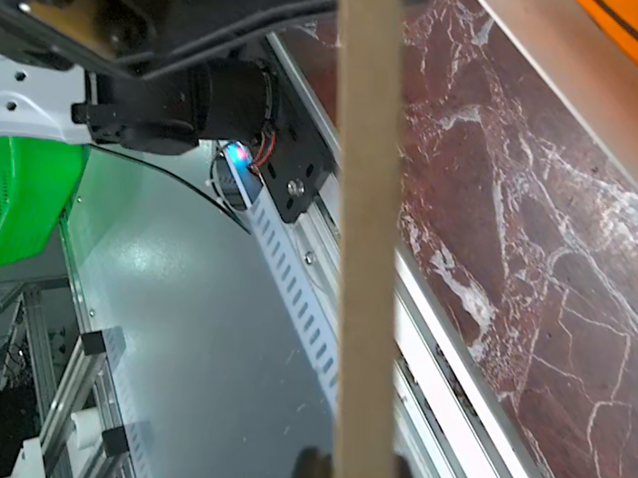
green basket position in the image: column 19, row 197
